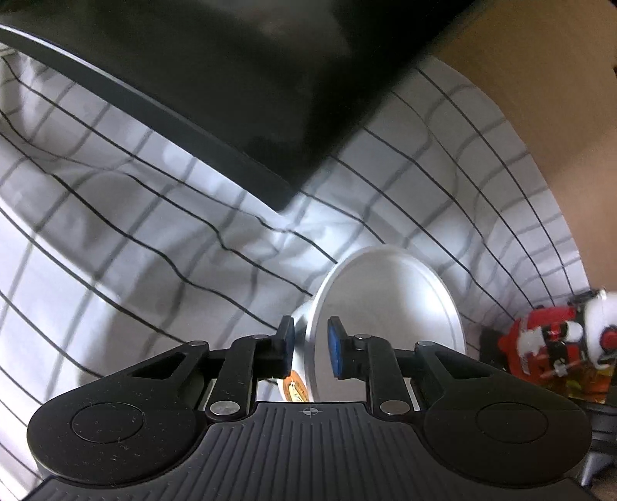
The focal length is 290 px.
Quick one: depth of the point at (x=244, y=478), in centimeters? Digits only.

3.9

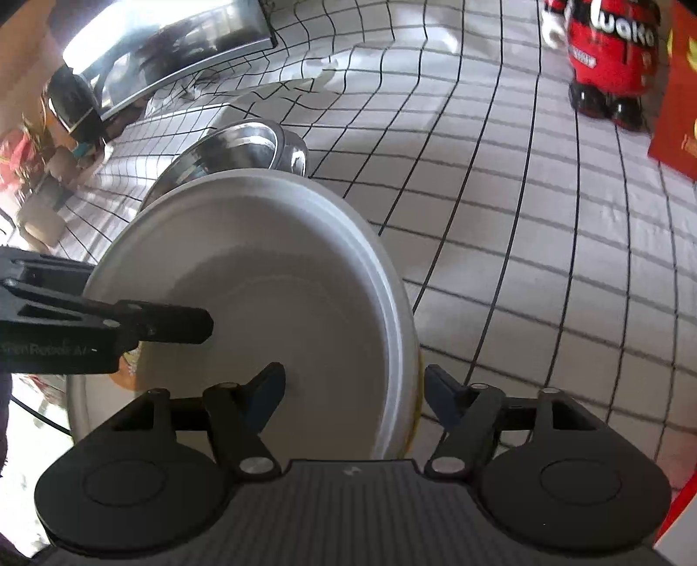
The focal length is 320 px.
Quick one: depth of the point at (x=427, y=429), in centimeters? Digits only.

17.3

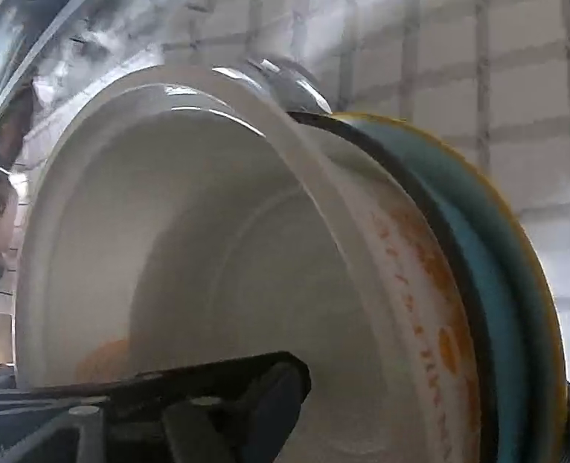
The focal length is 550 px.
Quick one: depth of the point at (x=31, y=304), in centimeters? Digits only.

14.9

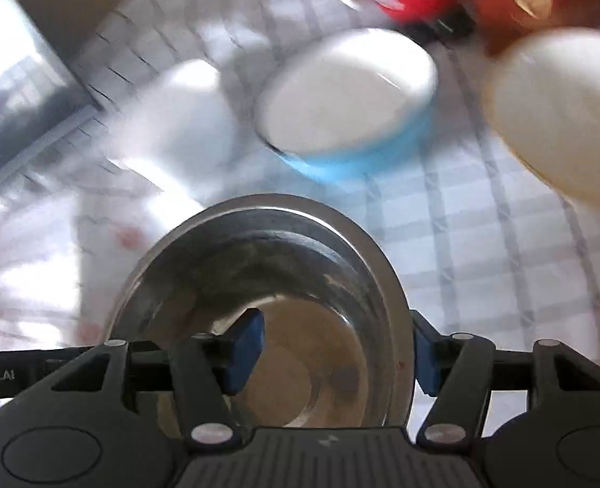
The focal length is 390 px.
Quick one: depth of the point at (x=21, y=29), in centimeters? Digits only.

32.8

